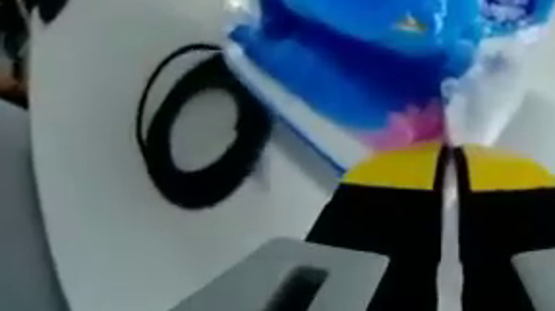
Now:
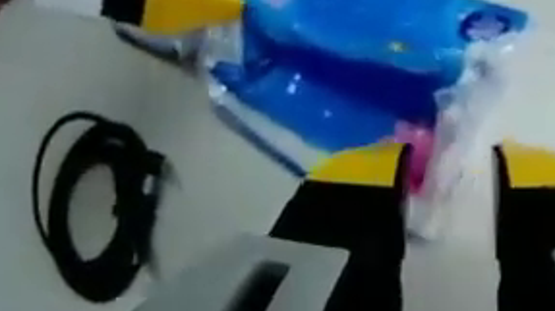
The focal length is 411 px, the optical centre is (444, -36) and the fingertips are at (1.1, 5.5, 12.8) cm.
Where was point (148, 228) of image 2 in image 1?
[261, 140]
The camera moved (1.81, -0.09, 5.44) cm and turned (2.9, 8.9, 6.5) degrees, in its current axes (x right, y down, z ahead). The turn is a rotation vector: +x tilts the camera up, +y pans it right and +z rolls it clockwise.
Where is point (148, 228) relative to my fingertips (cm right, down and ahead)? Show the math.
Same point in image 1: (261, 140)
Lens distortion: too large to triangulate
Depth ≈ 12.5 cm
Right of the camera ≈ -14.1 cm
Down from the camera ≈ 12.6 cm
Offset = (right, down, depth) - fingertips = (-14.1, 12.6, 12.5) - (1.1, 5.5, 12.8) = (-15.2, 7.1, -0.3) cm
Between the fingers? no
